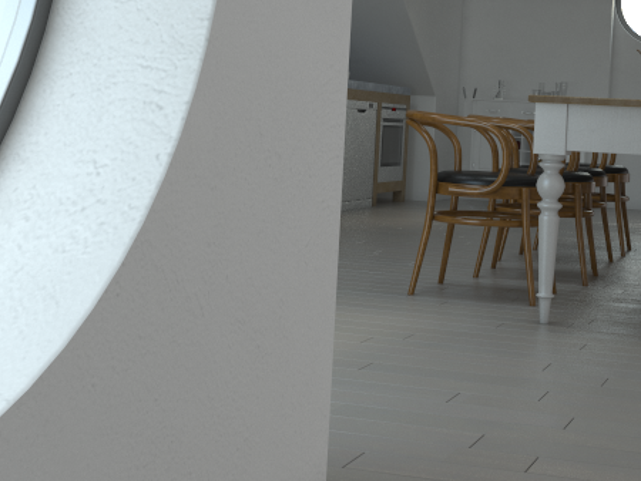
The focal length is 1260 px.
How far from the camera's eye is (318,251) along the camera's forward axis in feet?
7.25

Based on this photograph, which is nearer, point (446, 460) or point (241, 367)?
point (241, 367)

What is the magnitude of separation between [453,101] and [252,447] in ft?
31.1

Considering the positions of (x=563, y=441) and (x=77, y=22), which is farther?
(x=563, y=441)

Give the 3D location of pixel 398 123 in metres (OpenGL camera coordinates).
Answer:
(0.63, 0.96, -10.30)

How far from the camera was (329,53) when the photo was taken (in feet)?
7.15

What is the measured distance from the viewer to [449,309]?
4688 millimetres

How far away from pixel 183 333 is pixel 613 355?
2.37 meters

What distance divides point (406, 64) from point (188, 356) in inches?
350

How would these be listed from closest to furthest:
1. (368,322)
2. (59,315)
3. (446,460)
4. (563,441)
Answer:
(59,315)
(446,460)
(563,441)
(368,322)

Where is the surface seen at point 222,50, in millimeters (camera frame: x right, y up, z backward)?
(-139, 271, -1807)

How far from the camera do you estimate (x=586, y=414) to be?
10.1ft

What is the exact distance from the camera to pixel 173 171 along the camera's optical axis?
1709mm

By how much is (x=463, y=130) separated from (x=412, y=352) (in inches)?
307

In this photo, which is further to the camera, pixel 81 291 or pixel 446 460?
pixel 446 460

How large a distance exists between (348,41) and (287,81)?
0.90ft

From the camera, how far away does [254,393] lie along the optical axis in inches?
79.4

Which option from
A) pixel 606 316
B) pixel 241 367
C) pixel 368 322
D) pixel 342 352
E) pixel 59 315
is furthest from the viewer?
pixel 606 316

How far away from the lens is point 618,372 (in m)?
3.61

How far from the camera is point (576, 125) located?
14.1ft

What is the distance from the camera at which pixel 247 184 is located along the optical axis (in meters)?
1.92

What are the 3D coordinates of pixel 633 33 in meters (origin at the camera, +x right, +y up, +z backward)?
(2.79, 1.83, -10.97)

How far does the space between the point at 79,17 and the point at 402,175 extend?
28.9ft
